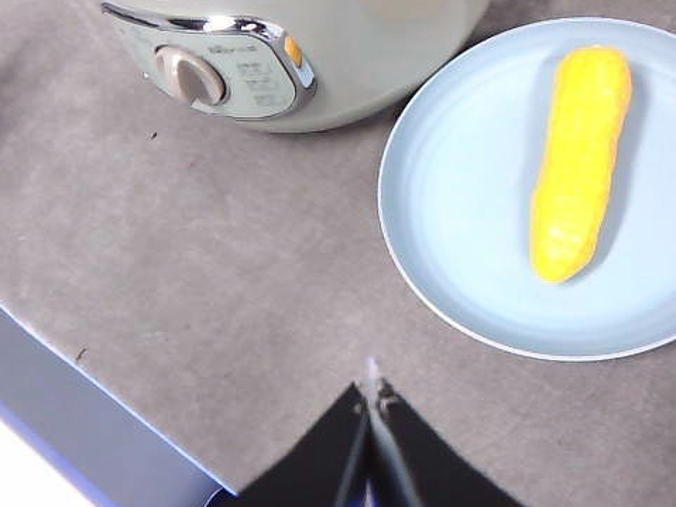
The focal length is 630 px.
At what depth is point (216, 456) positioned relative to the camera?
0.35 meters

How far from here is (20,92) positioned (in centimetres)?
51.3

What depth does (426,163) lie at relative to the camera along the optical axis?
1.224 feet

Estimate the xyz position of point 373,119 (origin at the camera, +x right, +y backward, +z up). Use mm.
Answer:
(23, -408, 86)

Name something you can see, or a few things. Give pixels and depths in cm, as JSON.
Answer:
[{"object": "corn", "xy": [580, 160], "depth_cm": 31.5}]

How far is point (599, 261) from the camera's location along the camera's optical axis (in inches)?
12.84

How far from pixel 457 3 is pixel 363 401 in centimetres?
29.0

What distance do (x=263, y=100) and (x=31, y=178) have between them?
0.22 metres

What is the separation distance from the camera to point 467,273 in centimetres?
34.5

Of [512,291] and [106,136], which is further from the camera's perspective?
[106,136]

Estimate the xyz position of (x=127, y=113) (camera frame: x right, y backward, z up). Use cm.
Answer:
(-15.1, -47.2, 10.0)

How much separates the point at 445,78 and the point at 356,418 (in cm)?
30.2

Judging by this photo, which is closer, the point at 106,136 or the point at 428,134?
the point at 428,134

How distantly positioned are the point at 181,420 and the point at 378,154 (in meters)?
0.20

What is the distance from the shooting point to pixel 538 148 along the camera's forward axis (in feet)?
1.18

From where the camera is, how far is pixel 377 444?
108 millimetres

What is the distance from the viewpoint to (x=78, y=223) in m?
0.44

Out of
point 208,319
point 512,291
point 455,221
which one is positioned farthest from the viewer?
point 208,319
